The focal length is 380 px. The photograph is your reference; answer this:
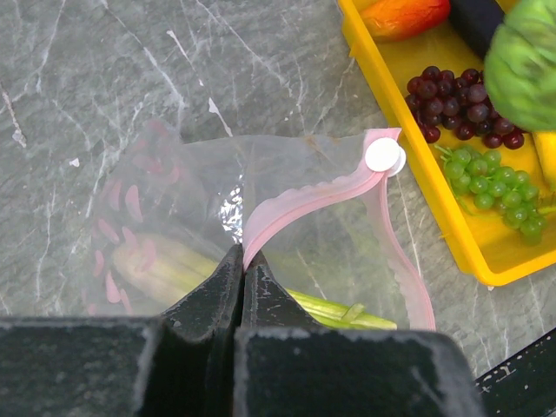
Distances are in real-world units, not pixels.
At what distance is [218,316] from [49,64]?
0.516 meters

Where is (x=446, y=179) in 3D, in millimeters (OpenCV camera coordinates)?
(191, -33, 431)

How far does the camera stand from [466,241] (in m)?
0.377

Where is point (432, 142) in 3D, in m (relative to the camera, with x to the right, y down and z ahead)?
(0.181, -0.077, 0.447)

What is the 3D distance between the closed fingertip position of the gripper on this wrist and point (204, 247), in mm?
273

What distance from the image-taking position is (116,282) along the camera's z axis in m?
0.401

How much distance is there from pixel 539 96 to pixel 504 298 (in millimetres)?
335

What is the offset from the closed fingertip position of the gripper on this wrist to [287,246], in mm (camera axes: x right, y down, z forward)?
(22, 25, 281)

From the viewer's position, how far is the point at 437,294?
1.395ft

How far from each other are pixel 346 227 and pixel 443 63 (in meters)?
0.252

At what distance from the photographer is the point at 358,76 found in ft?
1.581

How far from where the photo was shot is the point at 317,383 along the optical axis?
0.101 ft

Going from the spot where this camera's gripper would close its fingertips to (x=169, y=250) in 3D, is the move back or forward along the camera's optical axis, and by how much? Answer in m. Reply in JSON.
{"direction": "forward", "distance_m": 0.257}

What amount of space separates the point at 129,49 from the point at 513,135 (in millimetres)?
475

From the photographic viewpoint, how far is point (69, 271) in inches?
16.04

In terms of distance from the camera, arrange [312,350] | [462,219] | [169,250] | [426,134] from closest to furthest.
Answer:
[312,350]
[462,219]
[169,250]
[426,134]

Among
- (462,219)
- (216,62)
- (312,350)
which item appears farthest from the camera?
(216,62)

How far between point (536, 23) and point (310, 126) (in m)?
0.315

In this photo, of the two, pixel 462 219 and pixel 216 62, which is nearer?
pixel 462 219

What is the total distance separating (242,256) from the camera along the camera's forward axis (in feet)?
0.417

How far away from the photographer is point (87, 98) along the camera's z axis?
45.5cm

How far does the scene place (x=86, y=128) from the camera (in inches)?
17.57

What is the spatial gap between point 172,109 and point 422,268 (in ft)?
1.151

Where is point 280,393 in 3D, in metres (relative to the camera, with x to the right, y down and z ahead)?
(0.000, 0.015, 0.030)

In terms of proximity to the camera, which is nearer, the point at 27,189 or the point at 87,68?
the point at 27,189

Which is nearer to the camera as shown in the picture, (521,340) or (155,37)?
(521,340)

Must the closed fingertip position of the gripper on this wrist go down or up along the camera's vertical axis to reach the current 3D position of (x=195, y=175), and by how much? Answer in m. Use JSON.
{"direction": "up", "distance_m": 0.056}
